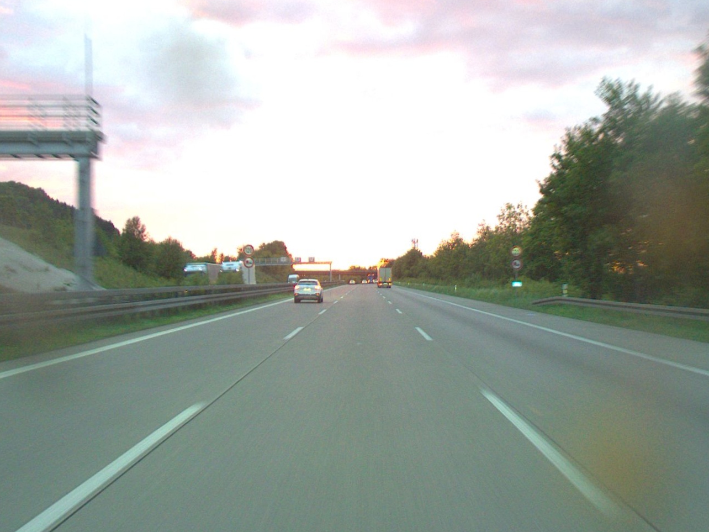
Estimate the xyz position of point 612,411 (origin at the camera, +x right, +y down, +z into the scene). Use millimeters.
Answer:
(3081, 1652, 10536)

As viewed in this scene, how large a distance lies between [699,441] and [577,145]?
4218cm

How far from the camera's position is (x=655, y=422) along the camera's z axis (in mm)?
9737

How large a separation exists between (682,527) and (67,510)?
4030 mm

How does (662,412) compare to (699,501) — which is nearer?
(699,501)

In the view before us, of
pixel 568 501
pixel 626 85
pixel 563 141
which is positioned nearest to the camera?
pixel 568 501

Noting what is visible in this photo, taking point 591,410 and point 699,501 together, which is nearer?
point 699,501

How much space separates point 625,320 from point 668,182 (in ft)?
33.4

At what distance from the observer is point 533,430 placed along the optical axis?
361 inches

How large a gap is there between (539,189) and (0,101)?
3479 cm

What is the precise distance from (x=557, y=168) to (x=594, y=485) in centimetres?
4926

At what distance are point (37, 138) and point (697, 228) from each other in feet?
80.7

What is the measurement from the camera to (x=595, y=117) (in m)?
48.0

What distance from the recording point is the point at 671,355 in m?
18.3

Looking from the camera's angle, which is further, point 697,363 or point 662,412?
point 697,363

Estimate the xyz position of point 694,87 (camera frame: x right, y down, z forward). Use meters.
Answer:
(11.18, -5.59, 28.96)

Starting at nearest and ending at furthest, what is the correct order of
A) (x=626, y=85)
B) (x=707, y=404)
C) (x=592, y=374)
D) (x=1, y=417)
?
(x=1, y=417)
(x=707, y=404)
(x=592, y=374)
(x=626, y=85)

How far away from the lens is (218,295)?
48.3 m

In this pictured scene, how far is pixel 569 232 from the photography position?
5546cm

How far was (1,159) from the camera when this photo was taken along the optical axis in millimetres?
28673

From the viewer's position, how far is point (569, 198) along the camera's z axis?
52066mm

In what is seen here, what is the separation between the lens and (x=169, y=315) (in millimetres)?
34663

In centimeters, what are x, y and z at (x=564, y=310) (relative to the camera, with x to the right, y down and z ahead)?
(949, 193, 3990)
